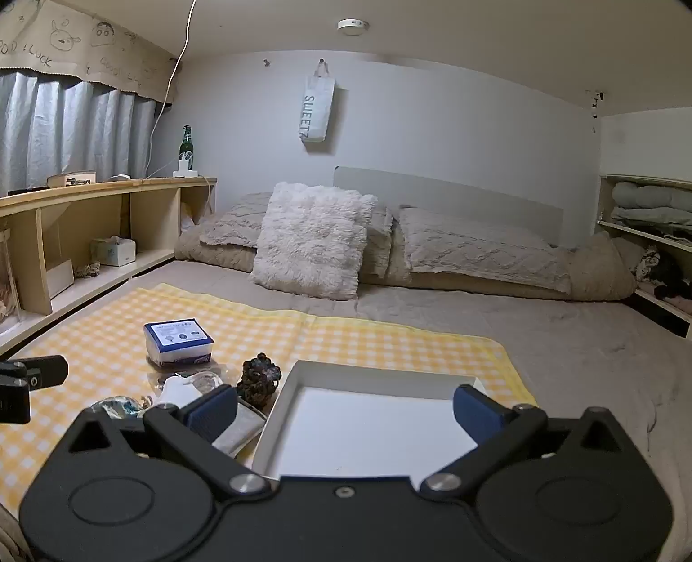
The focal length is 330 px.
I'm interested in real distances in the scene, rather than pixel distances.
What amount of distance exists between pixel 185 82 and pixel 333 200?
1091 millimetres

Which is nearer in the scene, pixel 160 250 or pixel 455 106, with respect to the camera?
pixel 160 250

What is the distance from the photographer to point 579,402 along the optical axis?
0.527 meters

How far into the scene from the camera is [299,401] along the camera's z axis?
1.677 ft

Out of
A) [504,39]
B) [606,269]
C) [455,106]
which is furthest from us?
[455,106]

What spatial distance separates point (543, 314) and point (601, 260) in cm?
54.6

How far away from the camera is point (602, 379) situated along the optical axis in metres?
0.604

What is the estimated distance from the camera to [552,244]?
1475 millimetres

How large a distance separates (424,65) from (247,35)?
0.791 metres

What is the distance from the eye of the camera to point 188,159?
1.367 meters

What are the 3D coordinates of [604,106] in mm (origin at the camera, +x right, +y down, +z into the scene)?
(1288, -913, 1136)

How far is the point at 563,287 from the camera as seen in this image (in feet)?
3.706

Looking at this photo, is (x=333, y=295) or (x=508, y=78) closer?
(x=333, y=295)

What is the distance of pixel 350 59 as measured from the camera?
1.284 m

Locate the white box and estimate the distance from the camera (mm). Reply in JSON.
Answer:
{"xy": [368, 424], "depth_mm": 471}

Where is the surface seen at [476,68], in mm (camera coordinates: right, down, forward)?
(595, -995, 1236)

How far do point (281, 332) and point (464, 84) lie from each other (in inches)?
53.65

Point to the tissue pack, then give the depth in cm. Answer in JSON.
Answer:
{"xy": [179, 341], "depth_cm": 54.4}

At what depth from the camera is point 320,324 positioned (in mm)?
817
